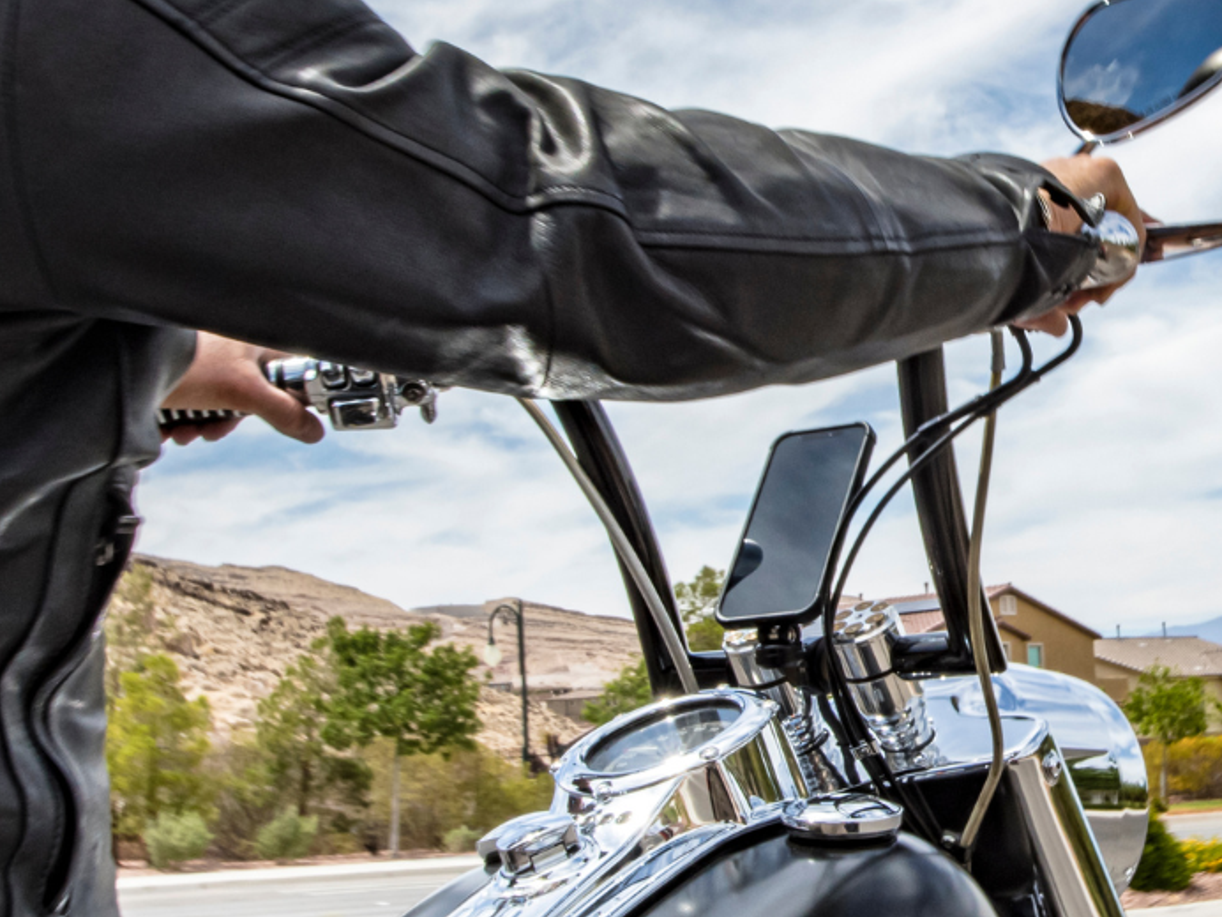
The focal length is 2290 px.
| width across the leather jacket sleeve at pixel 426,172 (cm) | 14.9 |
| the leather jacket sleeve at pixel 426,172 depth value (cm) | 107.3 |
